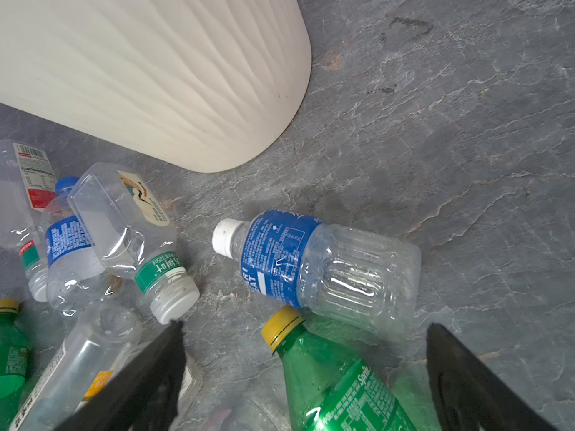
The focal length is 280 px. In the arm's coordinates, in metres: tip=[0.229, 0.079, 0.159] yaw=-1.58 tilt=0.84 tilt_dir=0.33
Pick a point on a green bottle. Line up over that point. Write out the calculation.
Green bottle: at (343, 405)
Spot straight below the gripper: (352, 311)
Error right in the image ≈ -0.009 m
Error up in the image ≈ -0.048 m
Image right, in the arm's axes = (cos(yaw), sin(yaw)) = (cos(-1.58), sin(-1.58)) = (-0.009, -1.000)
Image up, in the arm's axes = (-sin(yaw), cos(yaw)) = (1.000, -0.009)
Move = error right × image right + error up × image up = -0.009 × (-0.009, -1.000) + (-0.048) × (1.000, -0.009) = (-0.048, 0.009) m
Target = tip + move = (0.229, 0.079) + (-0.048, 0.009) = (0.181, 0.088) m
Length of the move = √((-0.048)² + 0.009²) = 0.049 m
Lined up already (within 0.02 m)? 0.049 ≥ 0.02, so no
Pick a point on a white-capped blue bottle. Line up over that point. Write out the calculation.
White-capped blue bottle: at (343, 271)
Spot straight below the gripper: (352, 311)
Error right in the image ≈ -0.004 m
Error up in the image ≈ 0.022 m
Image right, in the arm's axes = (cos(yaw), sin(yaw)) = (cos(-1.58), sin(-1.58)) = (-0.009, -1.000)
Image up, in the arm's axes = (-sin(yaw), cos(yaw)) = (1.000, -0.009)
Move = error right × image right + error up × image up = -0.004 × (-0.009, -1.000) + 0.022 × (1.000, -0.009) = (0.022, 0.004) m
Target = tip + move = (0.229, 0.079) + (0.022, 0.004) = (0.251, 0.083) m
Length of the move = √(0.022² + 0.004²) = 0.022 m
Lined up already (within 0.02 m)? 0.022 ≥ 0.02, so no
